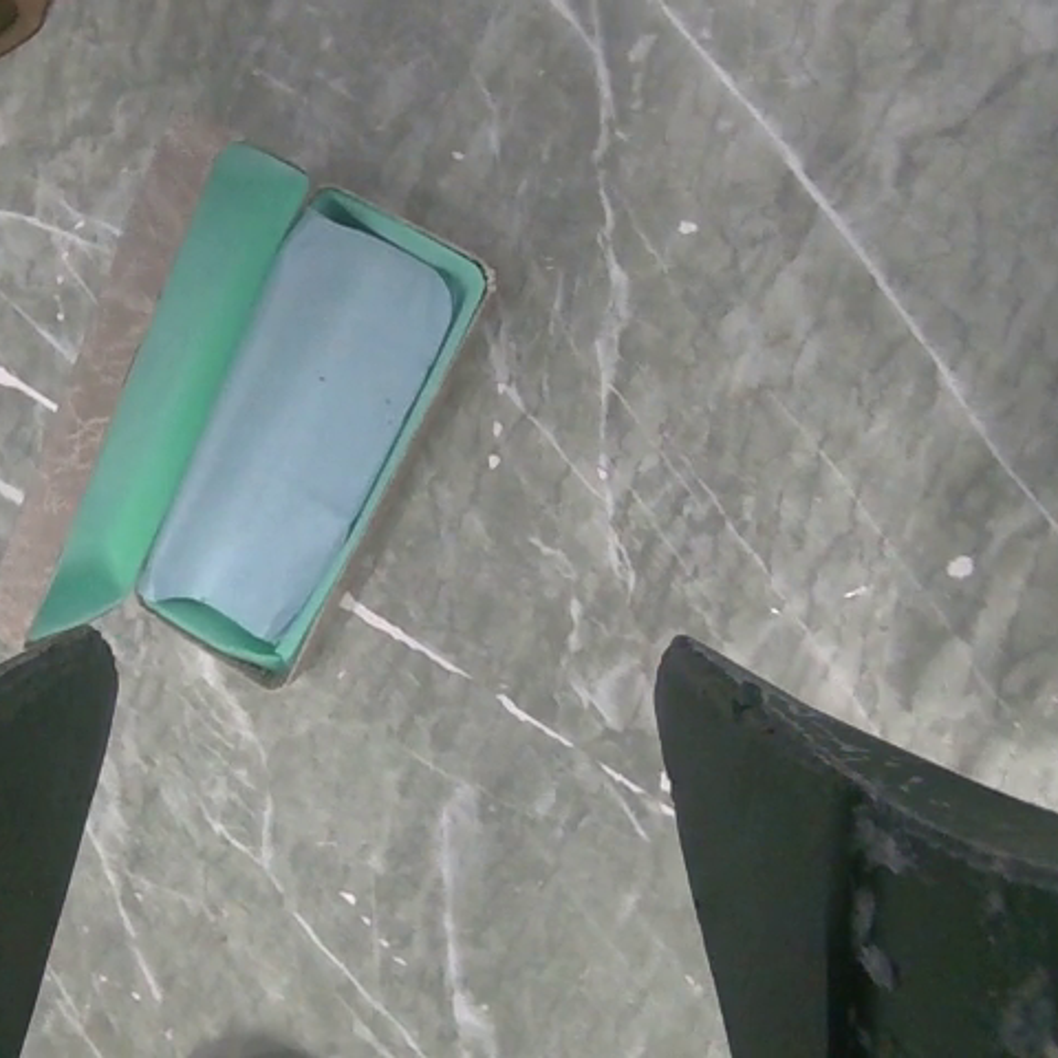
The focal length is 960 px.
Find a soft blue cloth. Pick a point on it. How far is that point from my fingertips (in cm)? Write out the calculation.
Where the fingertips would meet: at (379, 647), depth: about 14.9 cm
Soft blue cloth: at (353, 318), depth: about 31.2 cm
Ahead = object depth - fingertip depth = 31.2 - 14.9 = 16.3 cm
Right of the fingertips: about -1.5 cm
Down from the fingertips: about -8.8 cm
Straight-line distance = sqrt(ahead^2 + right^2 + down^2) = sqrt(16.3^2 + (-1.5)^2 + (-8.8)^2) = 18.6 cm
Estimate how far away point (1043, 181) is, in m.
0.263
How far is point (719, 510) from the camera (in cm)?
30.0
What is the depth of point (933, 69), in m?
0.265
